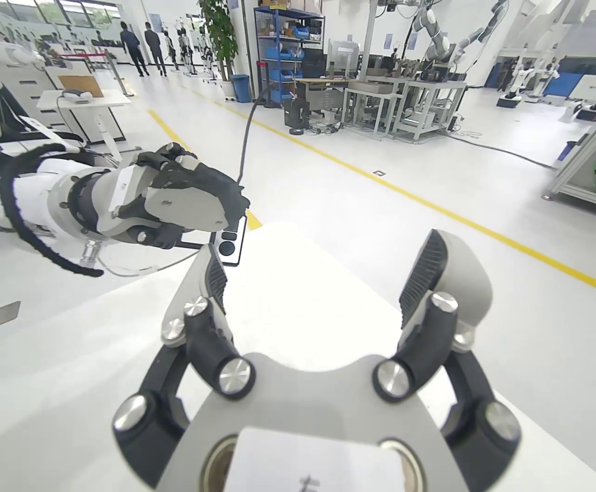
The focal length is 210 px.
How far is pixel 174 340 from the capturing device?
0.233ft

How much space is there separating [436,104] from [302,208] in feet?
10.960

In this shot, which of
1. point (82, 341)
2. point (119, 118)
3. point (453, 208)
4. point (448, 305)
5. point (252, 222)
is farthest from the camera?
point (119, 118)

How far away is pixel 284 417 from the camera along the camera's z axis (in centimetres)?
5.0

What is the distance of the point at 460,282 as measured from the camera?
0.253 feet

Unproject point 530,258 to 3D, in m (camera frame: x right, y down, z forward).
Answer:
(1.598, 0.215, 1.545)

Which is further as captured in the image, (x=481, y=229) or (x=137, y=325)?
(x=481, y=229)

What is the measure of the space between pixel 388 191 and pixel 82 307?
2252mm

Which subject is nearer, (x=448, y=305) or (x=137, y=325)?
(x=448, y=305)

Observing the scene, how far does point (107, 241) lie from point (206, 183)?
0.534 feet

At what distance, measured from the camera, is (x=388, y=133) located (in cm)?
373.3

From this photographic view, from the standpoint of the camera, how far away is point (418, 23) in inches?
105.63

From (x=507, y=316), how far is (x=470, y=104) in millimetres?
6156

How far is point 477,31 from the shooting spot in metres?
3.195

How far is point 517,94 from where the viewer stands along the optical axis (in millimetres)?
5083

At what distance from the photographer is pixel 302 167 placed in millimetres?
2579

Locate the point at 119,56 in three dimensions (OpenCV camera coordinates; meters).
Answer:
(-5.276, -4.662, 5.548)

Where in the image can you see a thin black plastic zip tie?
(245, 134)
